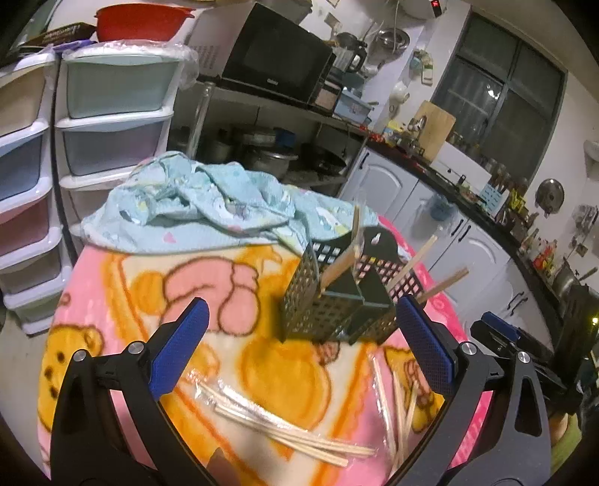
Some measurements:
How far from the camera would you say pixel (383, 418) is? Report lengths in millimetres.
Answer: 225 millimeters
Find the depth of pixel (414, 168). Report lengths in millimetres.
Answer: 1269 millimeters
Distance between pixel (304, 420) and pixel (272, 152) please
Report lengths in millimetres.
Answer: 880 millimeters
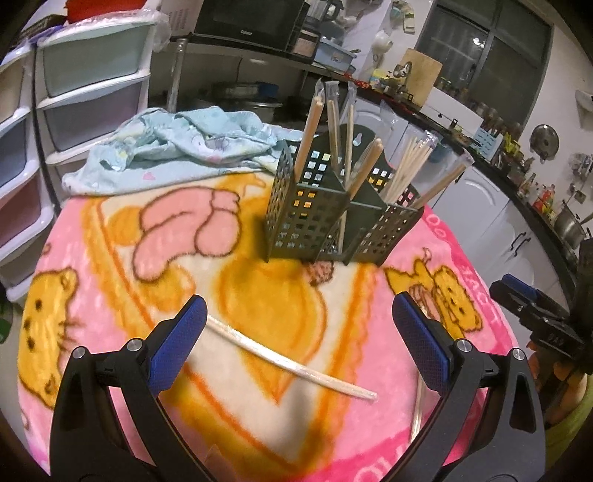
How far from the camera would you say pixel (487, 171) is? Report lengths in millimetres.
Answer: 976 millimeters
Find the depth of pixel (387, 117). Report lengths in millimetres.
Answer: 1210 millimeters
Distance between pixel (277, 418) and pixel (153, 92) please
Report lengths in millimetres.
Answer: 1065 millimeters
